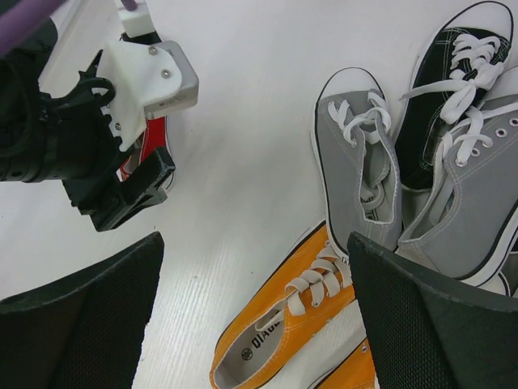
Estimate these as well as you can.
A scanner reads this picture one horizontal line at a time, beginning with the top line. Which of the orange shoe near (308, 289) or the grey shoe near (353, 147) does it reach first? -> The grey shoe
Scanning this photo from bottom to top, which do you reach first, the grey shoe near (353, 147) or the orange shoe near (308, 289)? -> The orange shoe
Of the two sideways gaps around the grey shoe near (353, 147), is the gap to the left border the smaller one? -> No
